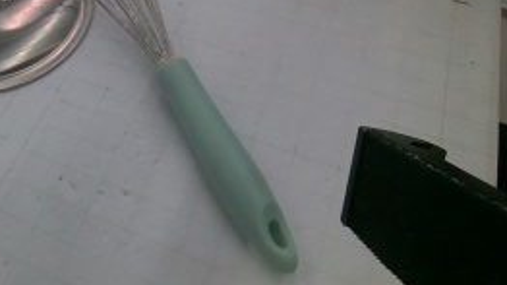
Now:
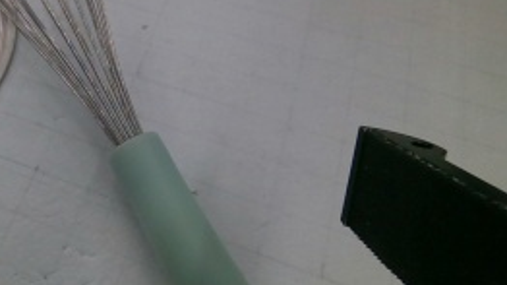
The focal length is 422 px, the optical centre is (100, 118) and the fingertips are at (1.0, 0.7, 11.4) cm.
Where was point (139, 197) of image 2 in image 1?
[174, 94]
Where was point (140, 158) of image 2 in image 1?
[175, 72]
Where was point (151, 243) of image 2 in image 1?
[182, 125]
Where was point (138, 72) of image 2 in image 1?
[176, 32]
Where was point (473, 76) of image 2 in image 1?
[415, 35]
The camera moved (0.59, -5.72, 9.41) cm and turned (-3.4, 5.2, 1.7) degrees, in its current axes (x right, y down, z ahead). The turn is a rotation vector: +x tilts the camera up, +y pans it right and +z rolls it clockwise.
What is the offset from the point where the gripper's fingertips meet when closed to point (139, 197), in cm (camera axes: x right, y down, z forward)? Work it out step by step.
In image 1: (174, 94)
Lens distortion: small
Without the rotation = (174, 94) rotated by (3.4, -5.2, -1.7) degrees = (134, 68)
Parallax in y = 68 − 197 = -129 px
Pixels from centre = 68 − 118 = -50 px
Depth = (focal length × move down − pixels from centre × move ahead) ÷ parallax = (422 × (-5.72) − (-50) × 9.41) ÷ (-129) = (-2413.84 − (-470.5)) ÷ (-129) = -1943.34 ÷ (-129) = 15.1 cm
Right of the camera = (x − centre x) × depth ÷ focal length = (139 − 100) × 15.1 ÷ 422 = 1.4 cm
Down from the camera = (y − centre y) × depth ÷ focal length = (197 − 118) × 15.1 ÷ 422 = 2.8 cm
From the fingertips = (right, down, depth) − fingertips = (1.4, 2.8, 15.1) − (1.0, 0.7, 11.4) = (0.4, 2.1, 3.7) cm
Between the fingers? no
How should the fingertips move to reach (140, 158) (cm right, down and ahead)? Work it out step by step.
In image 1: (175, 72)
Lens distortion: small
Without the rotation = (175, 72) rotated by (3.4, -5.2, -1.7) degrees = (135, 46)
Parallax in y = 46 − 158 = -112 px
Pixels from centre = 46 − 118 = -72 px
Depth = (focal length × move down − pixels from centre × move ahead) ÷ parallax = (422 × (-5.72) − (-72) × 9.41) ÷ (-112) = (-2413.84 − (-677.52)) ÷ (-112) = -1736.32 ÷ (-112) = 15.5 cm
Right of the camera = (x − centre x) × depth ÷ focal length = (140 − 100) × 15.5 ÷ 422 = 1.5 cm
Down from the camera = (y − centre y) × depth ÷ focal length = (158 − 118) × 15.5 ÷ 422 = 1.5 cm
From the fingertips = (right, down, depth) − fingertips = (1.5, 1.5, 15.5) − (1.0, 0.7, 11.4) = (0.5, 0.8, 4.1) cm
Between the fingers? no
